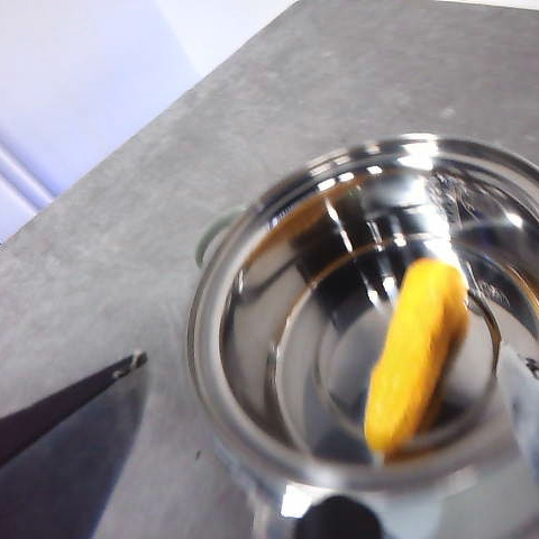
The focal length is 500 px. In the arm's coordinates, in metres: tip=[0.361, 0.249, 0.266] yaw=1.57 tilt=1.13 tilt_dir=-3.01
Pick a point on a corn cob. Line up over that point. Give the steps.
Corn cob: at (417, 354)
Spot straight below the gripper: (402, 510)
Offset right in the picture ≈ 0.013 m
Offset up in the picture ≈ 0.098 m
Picture right, in the arm's axes = (cos(yaw), sin(yaw)) = (cos(1.57), sin(1.57)) = (0.001, 1.000)
Picture up, in the arm's axes = (-sin(yaw), cos(yaw)) = (-1.000, 0.001)
Move = offset right × picture right + offset up × picture up = 0.013 × (0.001, 1.000) + 0.098 × (-1.000, 0.001) = (-0.098, 0.013) m
Goal = tip + move = (0.361, 0.249) + (-0.098, 0.013) = (0.263, 0.262) m
Distance to move = √((-0.098)² + 0.013²) = 0.099 m
Already lined up (within 0.02 m)? 0.099 ≥ 0.02, so no
